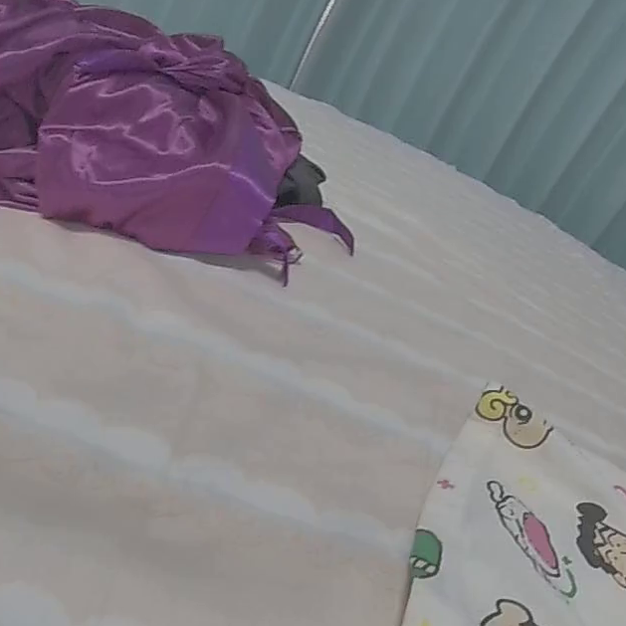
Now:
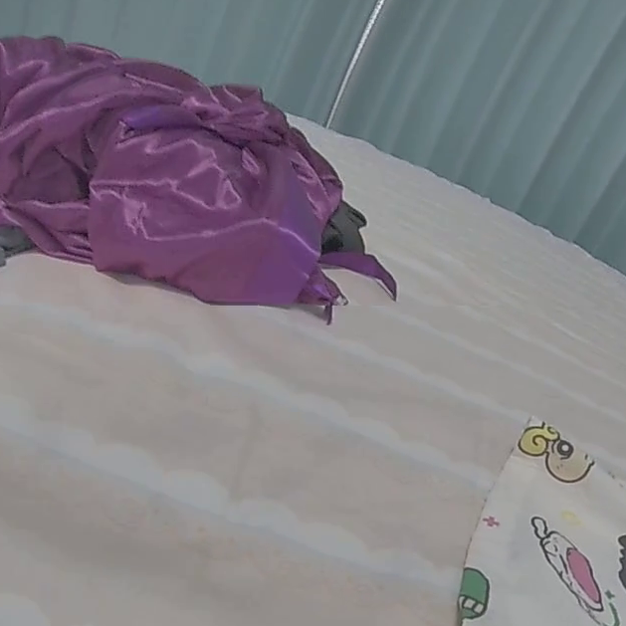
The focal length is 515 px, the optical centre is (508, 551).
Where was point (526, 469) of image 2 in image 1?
[483, 433]
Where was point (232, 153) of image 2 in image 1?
[188, 100]
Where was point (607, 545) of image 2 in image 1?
[565, 512]
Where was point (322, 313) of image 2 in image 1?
[278, 274]
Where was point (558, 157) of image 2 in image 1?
[528, 131]
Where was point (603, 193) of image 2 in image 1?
[572, 169]
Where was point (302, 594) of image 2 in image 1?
[244, 552]
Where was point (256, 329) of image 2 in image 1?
[207, 286]
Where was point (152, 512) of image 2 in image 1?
[90, 466]
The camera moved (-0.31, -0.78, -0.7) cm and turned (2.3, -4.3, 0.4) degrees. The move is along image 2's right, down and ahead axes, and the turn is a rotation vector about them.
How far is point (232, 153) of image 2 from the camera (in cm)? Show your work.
In image 1: (188, 100)
Lens distortion: too large to triangulate
Depth by eye ≈ 25.3 cm
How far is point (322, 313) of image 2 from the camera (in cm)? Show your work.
In image 1: (278, 274)
Lens distortion: too large to triangulate
Depth by eye ≈ 31.6 cm
